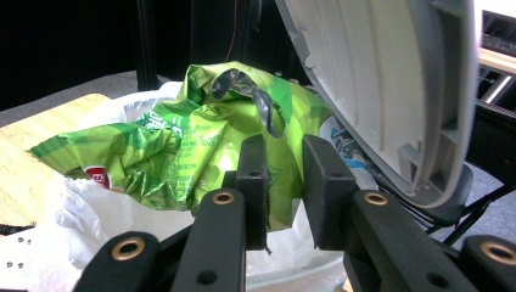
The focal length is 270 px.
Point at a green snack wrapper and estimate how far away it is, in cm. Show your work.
Position in the image: (160, 158)
Edge pixels: (153, 207), (203, 66)
Size in pixels = sqrt((203 - 153)^2 + (207 - 66)^2) = 150 px
Physical size ≈ 6.1 cm
Depth = focal length * physical size / size in pixels = 270 * 6.1 / 150 = 11.0 cm
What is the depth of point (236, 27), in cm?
127.9
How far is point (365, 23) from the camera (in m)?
0.12
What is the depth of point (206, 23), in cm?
130.7
